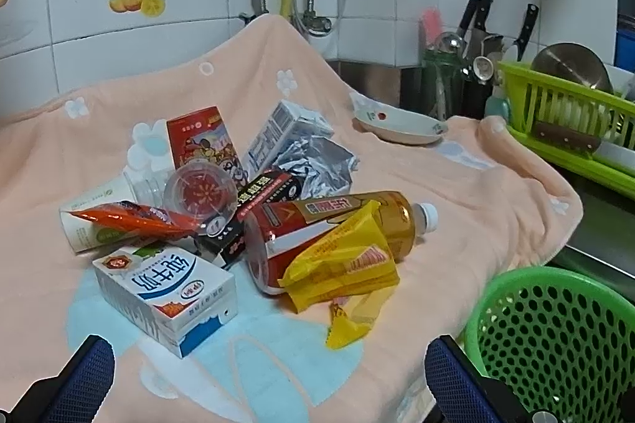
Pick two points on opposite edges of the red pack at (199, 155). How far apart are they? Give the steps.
True size ≈ 6.2 cm
Endpoints: (175, 166), (232, 142)
Apparent size = √((232 − 175)² + (166 − 142)²) = 62 px
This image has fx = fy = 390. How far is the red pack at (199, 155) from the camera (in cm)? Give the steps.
Distance = focal length × true size ÷ apparent size = 390 × 6.2 ÷ 62 = 39.0 cm
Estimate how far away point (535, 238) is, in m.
0.392
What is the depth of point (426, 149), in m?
0.617
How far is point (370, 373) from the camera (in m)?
0.245
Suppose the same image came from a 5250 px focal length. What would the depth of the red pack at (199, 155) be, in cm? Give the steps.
Distance = focal length × true size ÷ apparent size = 5250 × 6.2 ÷ 62 = 525.0 cm
